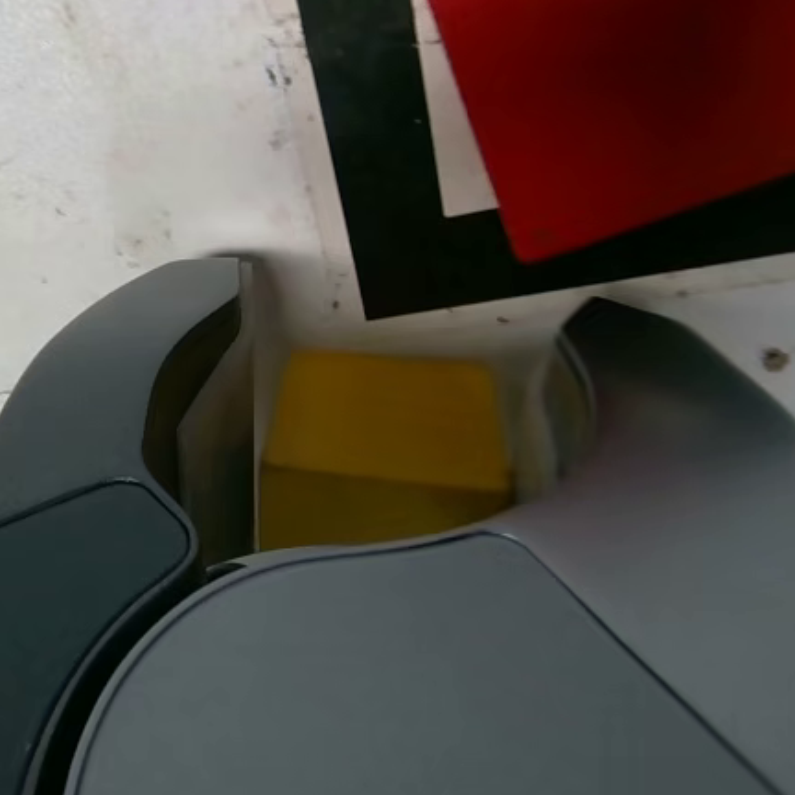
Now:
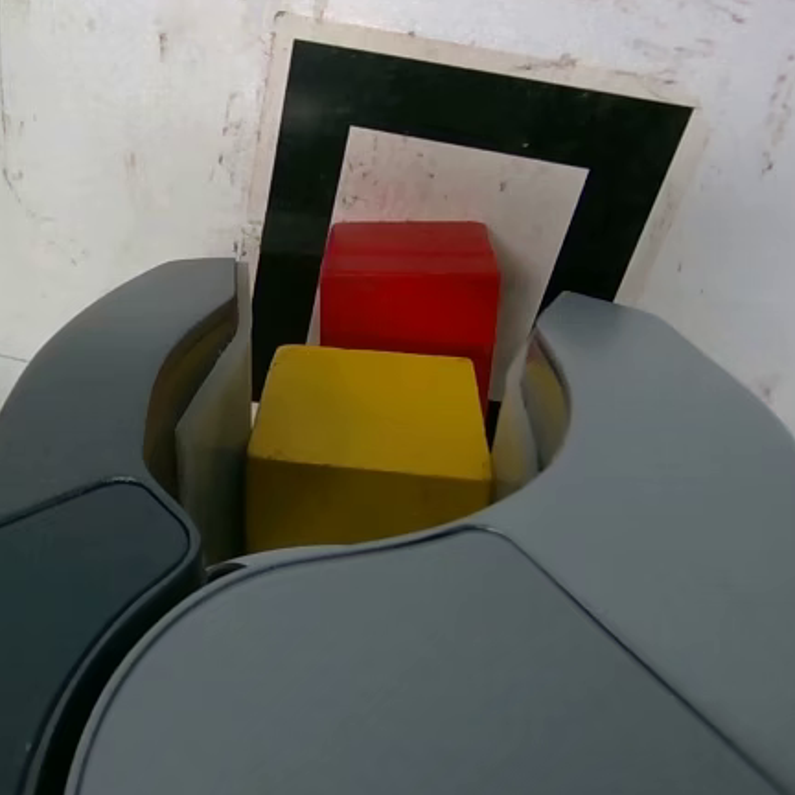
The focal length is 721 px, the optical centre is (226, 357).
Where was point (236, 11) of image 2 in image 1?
out of view
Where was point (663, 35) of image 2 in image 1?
out of view
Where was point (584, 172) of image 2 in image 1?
out of view
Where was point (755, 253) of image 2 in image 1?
out of view
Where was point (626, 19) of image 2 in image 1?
out of view
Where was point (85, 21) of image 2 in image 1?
out of view
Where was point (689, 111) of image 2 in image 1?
out of view
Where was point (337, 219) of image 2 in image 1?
out of view
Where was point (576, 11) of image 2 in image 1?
out of view
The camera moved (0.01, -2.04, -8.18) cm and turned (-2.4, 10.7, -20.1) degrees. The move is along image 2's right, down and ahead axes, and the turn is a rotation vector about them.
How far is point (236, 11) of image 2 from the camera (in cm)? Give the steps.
Same point in image 1: out of view, so can't triangulate
Depth by eye ≈ 18.0 cm
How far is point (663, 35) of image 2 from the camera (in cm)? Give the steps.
Same point in image 1: out of view, so can't triangulate
Depth by eye ≈ 16.4 cm
